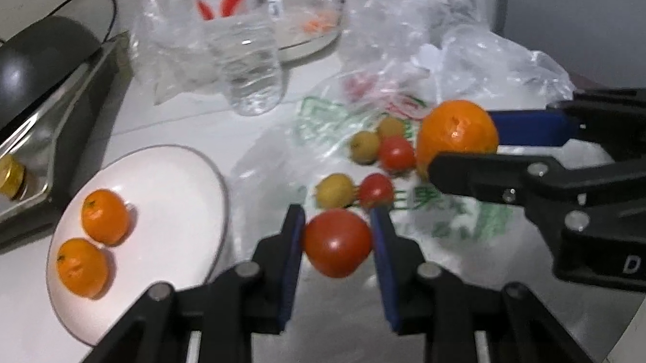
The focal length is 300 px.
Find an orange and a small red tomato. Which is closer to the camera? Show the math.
Orange: pixel (459, 124), depth ≈ 11.7 cm
Small red tomato: pixel (376, 190), depth ≈ 18.7 cm
Depths: 11.7 < 18.7
Closer: orange
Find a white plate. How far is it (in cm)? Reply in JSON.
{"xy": [175, 192], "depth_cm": 21.1}
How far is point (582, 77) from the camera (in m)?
0.260
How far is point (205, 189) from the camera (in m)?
0.199
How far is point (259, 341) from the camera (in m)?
0.132
